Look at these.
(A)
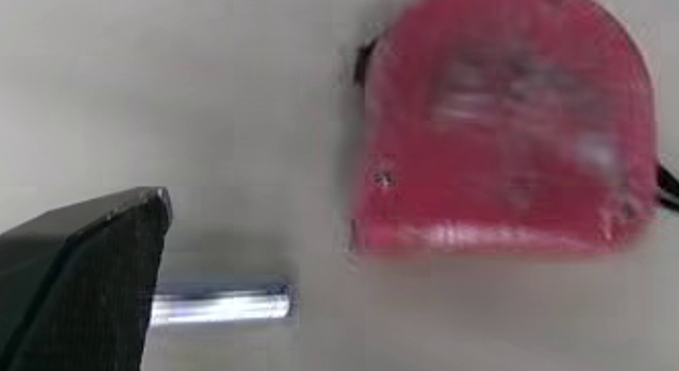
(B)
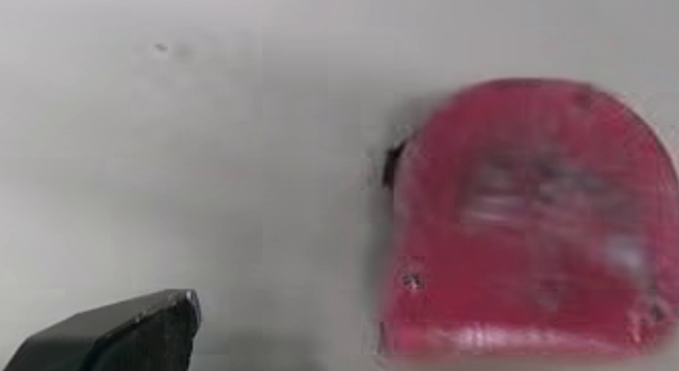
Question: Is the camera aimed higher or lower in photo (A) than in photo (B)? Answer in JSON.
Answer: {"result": "lower"}

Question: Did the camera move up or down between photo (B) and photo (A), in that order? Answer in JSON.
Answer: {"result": "down"}

